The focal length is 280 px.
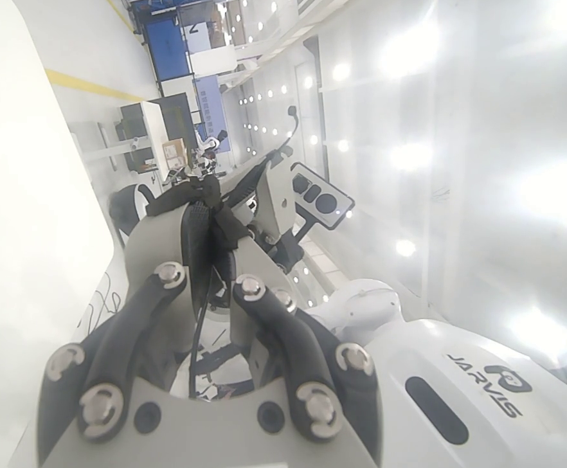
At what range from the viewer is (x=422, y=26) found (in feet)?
14.067

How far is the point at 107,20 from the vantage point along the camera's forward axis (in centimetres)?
308.1

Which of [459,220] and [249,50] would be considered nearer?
[459,220]

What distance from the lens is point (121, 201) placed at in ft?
7.230

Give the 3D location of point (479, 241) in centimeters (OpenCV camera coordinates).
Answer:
(239.6, 5.9, 442.3)

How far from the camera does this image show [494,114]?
3.921 metres

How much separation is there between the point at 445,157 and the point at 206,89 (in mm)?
4507

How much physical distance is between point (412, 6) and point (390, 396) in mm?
5431

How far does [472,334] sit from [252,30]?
7.483 metres

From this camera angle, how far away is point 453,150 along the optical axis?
14.394 ft

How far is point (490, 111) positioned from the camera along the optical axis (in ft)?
12.934

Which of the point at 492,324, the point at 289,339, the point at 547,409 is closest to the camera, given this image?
the point at 289,339

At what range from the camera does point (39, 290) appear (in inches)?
14.94

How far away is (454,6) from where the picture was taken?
3.931 meters

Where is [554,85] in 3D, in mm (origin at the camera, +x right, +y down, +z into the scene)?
(2587, -1511, 3470)

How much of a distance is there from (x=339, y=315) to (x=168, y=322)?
0.518 metres

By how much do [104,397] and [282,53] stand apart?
7798 millimetres

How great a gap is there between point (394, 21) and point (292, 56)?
2.522 meters

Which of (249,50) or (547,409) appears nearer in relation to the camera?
(547,409)

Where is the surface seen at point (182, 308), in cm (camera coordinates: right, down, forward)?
(-3.5, 2.5, 9.3)

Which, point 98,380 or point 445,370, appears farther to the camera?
point 445,370

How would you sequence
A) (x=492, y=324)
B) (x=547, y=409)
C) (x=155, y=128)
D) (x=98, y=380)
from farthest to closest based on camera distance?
(x=492, y=324) > (x=155, y=128) > (x=547, y=409) > (x=98, y=380)

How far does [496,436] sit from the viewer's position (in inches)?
12.89
